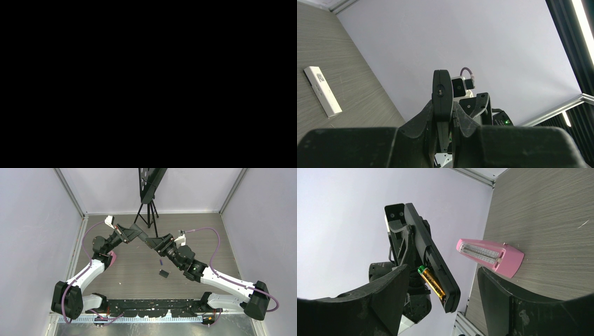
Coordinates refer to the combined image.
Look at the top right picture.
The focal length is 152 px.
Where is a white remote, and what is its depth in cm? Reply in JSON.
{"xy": [322, 91], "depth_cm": 42.0}
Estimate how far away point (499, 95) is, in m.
0.84
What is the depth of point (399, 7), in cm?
73.9
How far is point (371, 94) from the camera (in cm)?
66.2
